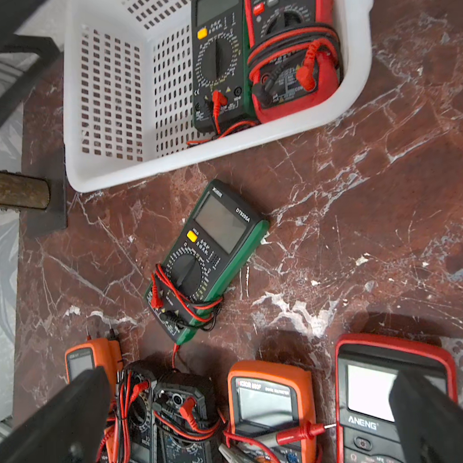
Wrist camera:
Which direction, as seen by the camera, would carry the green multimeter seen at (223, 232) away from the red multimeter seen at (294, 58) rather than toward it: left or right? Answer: left
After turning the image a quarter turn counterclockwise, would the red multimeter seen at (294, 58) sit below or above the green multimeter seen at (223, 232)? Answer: above
